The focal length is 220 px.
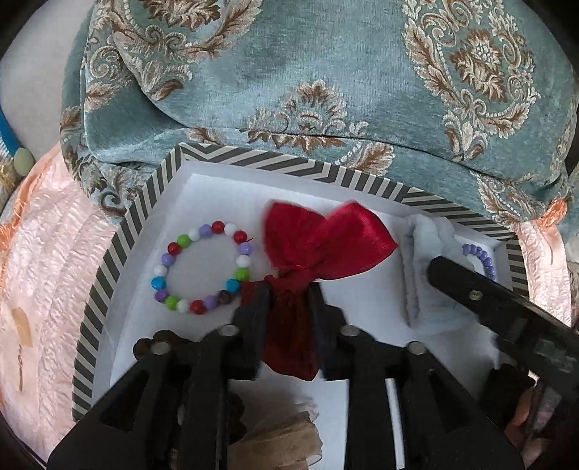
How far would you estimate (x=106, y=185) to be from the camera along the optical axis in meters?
0.16

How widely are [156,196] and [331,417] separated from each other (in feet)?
0.63

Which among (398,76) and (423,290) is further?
(398,76)

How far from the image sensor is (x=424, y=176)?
7.08 inches

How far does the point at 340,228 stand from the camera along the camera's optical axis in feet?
0.41

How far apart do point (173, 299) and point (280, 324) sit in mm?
71

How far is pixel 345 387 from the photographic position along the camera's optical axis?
111mm

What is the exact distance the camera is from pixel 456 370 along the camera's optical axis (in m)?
0.11

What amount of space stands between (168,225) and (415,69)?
25.1 cm

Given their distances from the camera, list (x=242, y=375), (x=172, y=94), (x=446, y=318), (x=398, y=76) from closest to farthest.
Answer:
(x=242, y=375), (x=446, y=318), (x=398, y=76), (x=172, y=94)

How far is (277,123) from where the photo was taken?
18.0 centimetres

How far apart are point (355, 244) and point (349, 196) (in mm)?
55

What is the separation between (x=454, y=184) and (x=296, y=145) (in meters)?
0.17

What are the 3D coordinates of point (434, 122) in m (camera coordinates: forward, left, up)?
(0.160, -0.142, 0.111)

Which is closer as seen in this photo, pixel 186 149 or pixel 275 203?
pixel 275 203

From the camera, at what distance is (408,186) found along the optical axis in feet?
0.46

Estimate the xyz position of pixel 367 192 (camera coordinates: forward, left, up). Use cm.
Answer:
(15.7, -6.0, 3.3)

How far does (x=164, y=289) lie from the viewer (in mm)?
130

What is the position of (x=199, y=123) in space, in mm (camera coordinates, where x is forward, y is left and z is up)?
(184, 84, 109)

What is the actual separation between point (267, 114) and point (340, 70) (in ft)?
0.25

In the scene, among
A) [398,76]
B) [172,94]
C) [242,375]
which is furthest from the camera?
[172,94]

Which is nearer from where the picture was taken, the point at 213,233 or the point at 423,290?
the point at 423,290

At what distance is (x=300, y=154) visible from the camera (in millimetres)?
168
